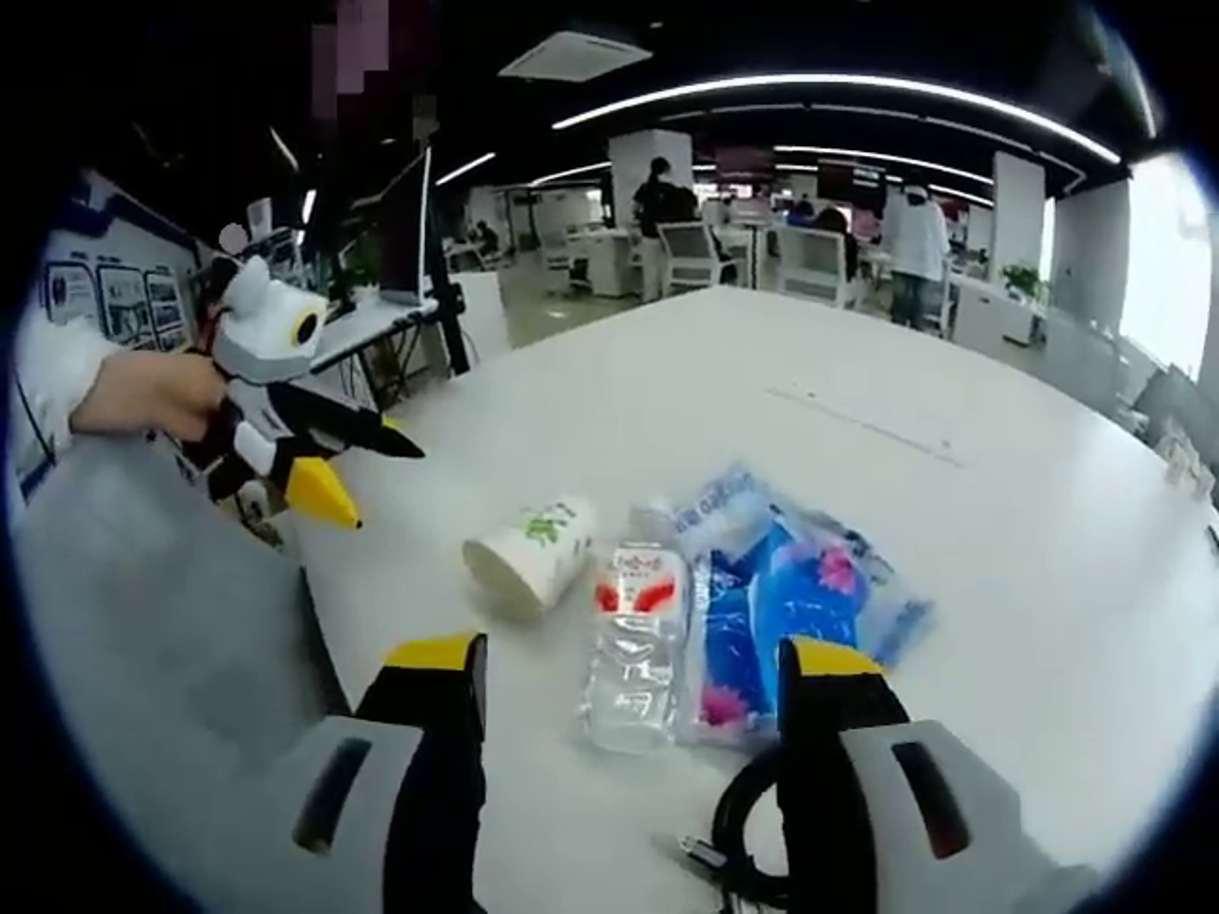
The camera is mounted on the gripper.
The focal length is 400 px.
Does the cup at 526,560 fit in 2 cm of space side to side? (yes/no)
no
